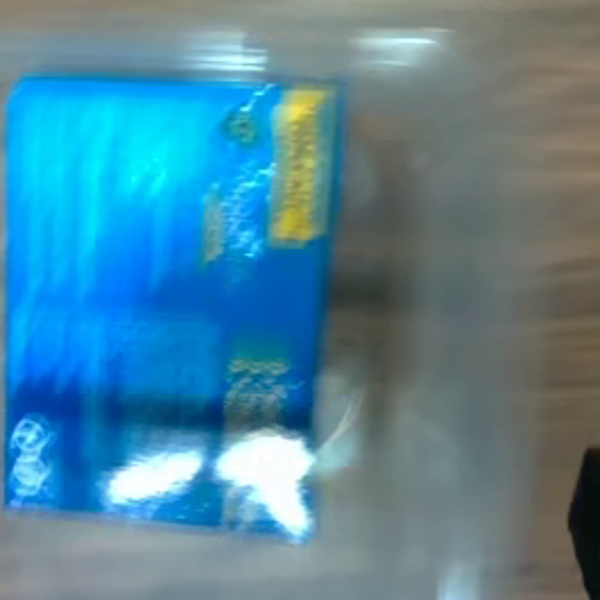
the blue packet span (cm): 10.7
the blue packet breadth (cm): 7.5
